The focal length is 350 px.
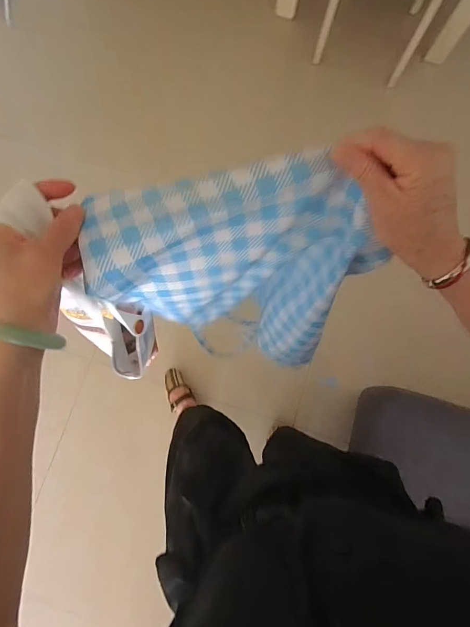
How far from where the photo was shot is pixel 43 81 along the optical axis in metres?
1.782

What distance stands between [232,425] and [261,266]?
2.894ft

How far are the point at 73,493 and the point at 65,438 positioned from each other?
18.5 cm

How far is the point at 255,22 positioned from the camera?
178.6cm

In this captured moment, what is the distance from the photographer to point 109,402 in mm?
1338

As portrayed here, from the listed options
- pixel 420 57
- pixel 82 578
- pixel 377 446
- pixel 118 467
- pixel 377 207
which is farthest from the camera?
pixel 420 57

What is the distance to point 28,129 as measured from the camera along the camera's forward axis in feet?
5.980

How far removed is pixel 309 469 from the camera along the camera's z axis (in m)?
0.445

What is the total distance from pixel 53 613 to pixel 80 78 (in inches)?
90.23

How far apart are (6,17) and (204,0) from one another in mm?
924

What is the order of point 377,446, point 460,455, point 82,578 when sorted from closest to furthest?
point 460,455
point 377,446
point 82,578

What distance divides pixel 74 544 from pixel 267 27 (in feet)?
7.744

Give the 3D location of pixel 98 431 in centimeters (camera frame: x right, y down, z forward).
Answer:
(-50.5, 43.7, 130.5)

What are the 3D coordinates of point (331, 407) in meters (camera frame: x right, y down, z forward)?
(0.351, 0.344, 1.282)

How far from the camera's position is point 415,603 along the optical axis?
0.845 ft

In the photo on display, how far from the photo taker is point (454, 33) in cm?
145.3

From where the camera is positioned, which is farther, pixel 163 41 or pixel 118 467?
pixel 163 41

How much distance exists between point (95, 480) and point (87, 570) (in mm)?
258

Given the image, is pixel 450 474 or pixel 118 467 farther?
pixel 118 467

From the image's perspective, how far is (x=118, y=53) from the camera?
188.9 cm

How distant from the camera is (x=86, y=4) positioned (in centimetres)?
170.8

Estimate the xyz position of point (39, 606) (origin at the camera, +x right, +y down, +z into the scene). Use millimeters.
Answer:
(-568, 849, 1021)

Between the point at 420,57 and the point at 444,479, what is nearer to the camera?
the point at 444,479
